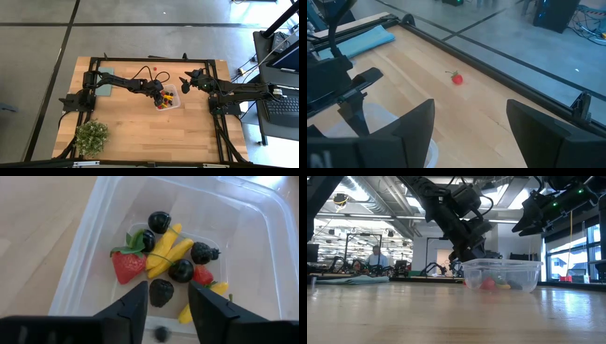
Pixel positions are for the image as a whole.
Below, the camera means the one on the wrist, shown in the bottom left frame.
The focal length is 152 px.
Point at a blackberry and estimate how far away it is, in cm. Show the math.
Pixel: (161, 292)
Edges: (161, 279), (161, 306)
Apparent size = 306 − 279 = 27 px
Real size ≈ 2.5 cm
Distance = focal length × real size / apparent size = 152 × 2.5 / 27 = 14.1 cm
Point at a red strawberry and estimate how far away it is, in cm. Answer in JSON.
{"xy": [127, 265], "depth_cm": 12.8}
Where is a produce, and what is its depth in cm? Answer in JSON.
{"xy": [165, 250], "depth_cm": 14.9}
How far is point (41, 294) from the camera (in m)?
0.13
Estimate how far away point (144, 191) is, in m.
0.19
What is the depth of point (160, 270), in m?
0.14
